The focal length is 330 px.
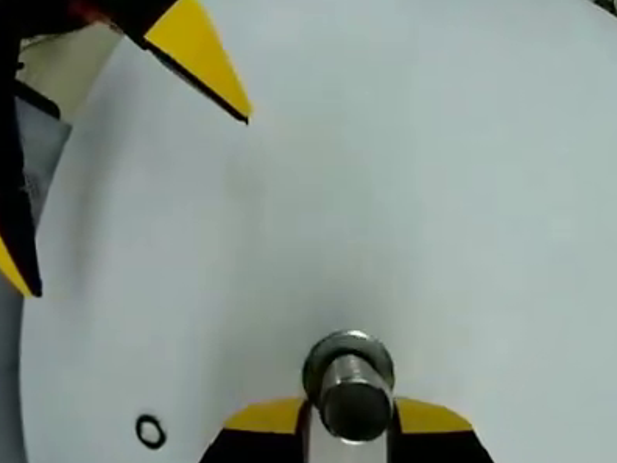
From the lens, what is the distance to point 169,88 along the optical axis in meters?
0.188

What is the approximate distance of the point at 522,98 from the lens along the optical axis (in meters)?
0.168

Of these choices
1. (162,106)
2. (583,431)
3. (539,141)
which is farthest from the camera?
(162,106)

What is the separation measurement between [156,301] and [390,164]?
0.135 meters

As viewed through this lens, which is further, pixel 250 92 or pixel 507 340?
pixel 250 92

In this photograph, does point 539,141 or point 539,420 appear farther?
point 539,141

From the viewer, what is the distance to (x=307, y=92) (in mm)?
176

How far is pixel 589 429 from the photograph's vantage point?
0.359ft

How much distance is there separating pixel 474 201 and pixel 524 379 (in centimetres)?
9.3

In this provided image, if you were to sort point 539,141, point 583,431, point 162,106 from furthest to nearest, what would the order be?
1. point 162,106
2. point 539,141
3. point 583,431

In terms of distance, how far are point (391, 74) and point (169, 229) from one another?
151 millimetres

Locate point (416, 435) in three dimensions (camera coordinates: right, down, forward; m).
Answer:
(0.028, 0.054, 0.072)

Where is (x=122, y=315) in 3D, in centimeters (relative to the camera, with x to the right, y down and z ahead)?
(-9.8, 4.1, 15.0)

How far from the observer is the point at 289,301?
145 millimetres

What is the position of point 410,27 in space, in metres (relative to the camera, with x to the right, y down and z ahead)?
(0.066, -0.141, 0.188)

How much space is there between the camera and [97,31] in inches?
11.03

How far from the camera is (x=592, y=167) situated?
0.152 meters

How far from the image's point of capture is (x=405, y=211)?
0.152 metres

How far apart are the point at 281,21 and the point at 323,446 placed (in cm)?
25.4

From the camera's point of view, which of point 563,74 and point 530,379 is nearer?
point 530,379

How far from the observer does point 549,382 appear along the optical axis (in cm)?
12.2

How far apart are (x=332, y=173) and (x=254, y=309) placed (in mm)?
74

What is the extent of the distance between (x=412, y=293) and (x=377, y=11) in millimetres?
193
